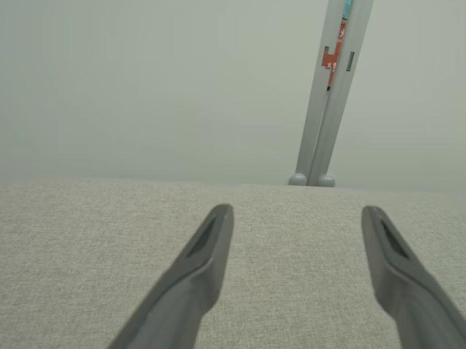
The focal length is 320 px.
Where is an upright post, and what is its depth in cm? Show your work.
Pixel: (332, 103)
Edges: (314, 73), (352, 82)
Apparent size = √((352 − 314)² + (82 − 73)²) = 39 px
True size ≈ 7.7 cm
Depth = focal length × true size / apparent size = 320 × 7.7 / 39 = 63.2 cm
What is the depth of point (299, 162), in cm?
70.4
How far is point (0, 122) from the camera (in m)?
0.560
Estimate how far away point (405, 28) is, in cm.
59.2
